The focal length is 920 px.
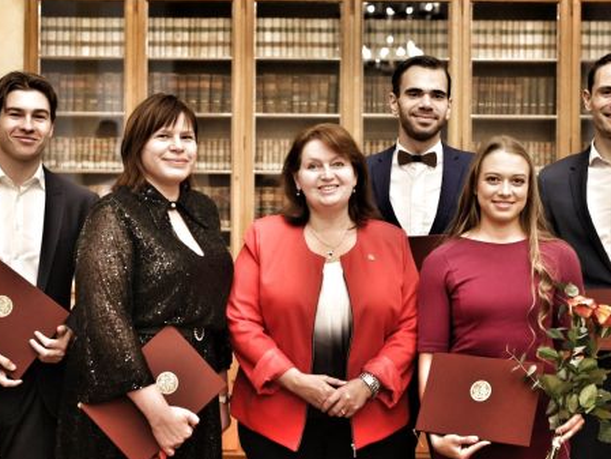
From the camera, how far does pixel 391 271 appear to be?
2.55 meters

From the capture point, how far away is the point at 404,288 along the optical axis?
101 inches

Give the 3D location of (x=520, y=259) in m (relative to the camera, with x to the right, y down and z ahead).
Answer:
(0.57, 0.08, 2.43)

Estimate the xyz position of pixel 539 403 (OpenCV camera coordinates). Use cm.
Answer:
(61, 46, 242)

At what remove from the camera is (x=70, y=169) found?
191 inches

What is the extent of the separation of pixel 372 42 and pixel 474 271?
2605 millimetres

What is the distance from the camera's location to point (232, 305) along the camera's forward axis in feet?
8.22

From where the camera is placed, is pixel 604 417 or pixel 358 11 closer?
pixel 604 417

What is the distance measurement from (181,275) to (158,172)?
0.28 metres

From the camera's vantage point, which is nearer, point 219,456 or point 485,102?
point 219,456

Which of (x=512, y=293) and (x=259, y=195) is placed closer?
(x=512, y=293)

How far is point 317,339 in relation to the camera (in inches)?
97.6

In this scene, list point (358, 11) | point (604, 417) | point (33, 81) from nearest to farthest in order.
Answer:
point (604, 417) → point (33, 81) → point (358, 11)

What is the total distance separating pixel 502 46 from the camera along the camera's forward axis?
188 inches

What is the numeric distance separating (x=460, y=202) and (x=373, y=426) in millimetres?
660

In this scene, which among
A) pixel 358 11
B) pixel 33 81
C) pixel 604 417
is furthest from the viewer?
pixel 358 11

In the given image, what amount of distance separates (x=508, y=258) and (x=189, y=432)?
93cm

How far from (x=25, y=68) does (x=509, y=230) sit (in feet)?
10.1

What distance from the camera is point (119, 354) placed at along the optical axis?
7.39ft

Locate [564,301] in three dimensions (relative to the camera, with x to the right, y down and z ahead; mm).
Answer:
(666, 186, 2378)

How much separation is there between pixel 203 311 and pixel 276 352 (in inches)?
8.7

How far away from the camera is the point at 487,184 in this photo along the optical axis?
2.47 meters

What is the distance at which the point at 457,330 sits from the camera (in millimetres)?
2440
